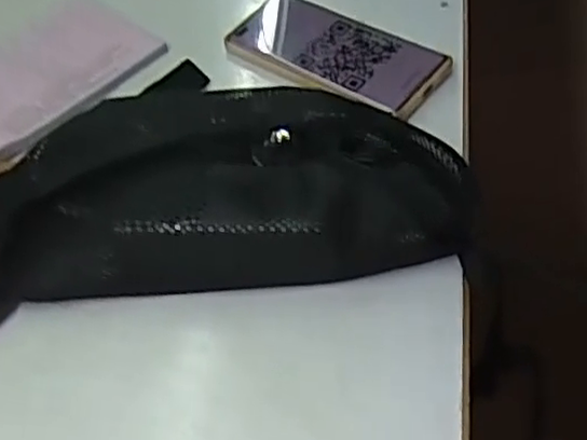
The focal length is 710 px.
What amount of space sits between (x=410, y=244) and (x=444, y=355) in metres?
0.065

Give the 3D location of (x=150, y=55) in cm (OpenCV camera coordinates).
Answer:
(-11.1, -12.6, 58.9)

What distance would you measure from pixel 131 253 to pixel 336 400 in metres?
0.150

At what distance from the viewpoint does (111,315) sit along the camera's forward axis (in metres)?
0.426

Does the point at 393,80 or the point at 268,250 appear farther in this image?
the point at 393,80

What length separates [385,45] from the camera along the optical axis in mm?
552

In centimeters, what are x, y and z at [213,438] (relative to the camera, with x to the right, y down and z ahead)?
(-4.3, 11.6, 36.6)

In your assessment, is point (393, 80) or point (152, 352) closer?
point (152, 352)

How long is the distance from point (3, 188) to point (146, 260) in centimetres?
10.8

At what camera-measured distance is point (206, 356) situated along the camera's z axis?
1.311ft

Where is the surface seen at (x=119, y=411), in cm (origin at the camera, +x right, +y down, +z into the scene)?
(-9.5, 10.5, 38.3)

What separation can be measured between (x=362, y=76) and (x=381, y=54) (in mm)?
27

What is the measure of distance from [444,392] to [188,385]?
0.462ft

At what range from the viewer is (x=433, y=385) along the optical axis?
0.377 meters

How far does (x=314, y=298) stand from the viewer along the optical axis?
0.419 meters

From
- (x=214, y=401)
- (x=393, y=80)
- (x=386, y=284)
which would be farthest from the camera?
(x=393, y=80)

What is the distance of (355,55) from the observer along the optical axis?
55.1 centimetres

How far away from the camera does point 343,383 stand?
1.255 feet

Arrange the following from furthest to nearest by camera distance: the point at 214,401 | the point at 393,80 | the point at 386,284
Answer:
the point at 393,80
the point at 386,284
the point at 214,401

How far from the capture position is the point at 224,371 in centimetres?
39.2

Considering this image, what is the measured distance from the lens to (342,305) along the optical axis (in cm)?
41.5

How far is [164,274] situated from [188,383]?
69 mm
